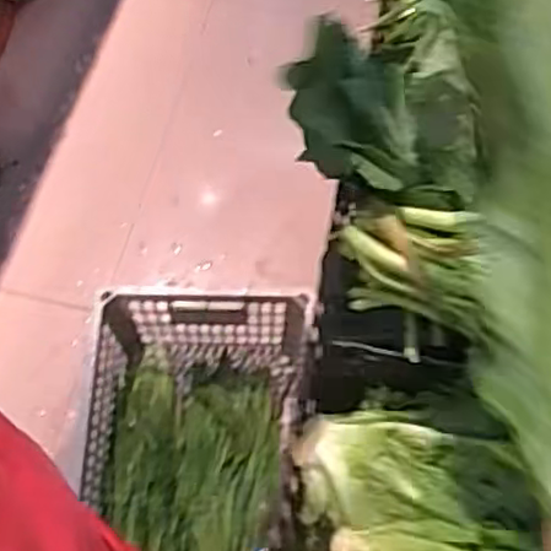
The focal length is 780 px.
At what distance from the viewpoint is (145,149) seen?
1.573m

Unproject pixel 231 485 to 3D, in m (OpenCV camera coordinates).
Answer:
(-0.068, 0.322, 1.286)

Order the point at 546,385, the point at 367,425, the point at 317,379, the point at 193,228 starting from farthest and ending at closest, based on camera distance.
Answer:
the point at 193,228, the point at 317,379, the point at 367,425, the point at 546,385

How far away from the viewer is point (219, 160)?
159.7 cm

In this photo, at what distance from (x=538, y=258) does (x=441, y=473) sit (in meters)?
0.341

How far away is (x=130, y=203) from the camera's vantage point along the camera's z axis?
4.986ft

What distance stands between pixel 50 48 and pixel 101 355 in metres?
0.703

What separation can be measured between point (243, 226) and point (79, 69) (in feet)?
1.525

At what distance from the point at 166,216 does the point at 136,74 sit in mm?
337

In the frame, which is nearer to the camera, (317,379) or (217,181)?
(317,379)

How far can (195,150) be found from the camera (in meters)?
1.601

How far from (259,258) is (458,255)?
0.967 metres

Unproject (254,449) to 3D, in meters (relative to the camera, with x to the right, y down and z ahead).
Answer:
(-0.032, 0.272, 1.302)

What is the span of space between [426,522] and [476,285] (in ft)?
0.550

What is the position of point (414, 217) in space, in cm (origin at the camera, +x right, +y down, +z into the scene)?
(10.2, -4.4, 56.4)

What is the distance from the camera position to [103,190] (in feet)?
4.975

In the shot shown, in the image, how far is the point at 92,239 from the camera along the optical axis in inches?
58.37

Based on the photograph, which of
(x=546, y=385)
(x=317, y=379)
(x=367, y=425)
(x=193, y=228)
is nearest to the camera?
(x=546, y=385)

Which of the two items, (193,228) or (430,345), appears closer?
(430,345)

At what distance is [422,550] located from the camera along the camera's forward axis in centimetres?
54.1

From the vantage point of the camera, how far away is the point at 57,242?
1466 millimetres

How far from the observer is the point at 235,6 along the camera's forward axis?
67.68 inches

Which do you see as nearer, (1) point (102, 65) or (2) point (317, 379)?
(2) point (317, 379)
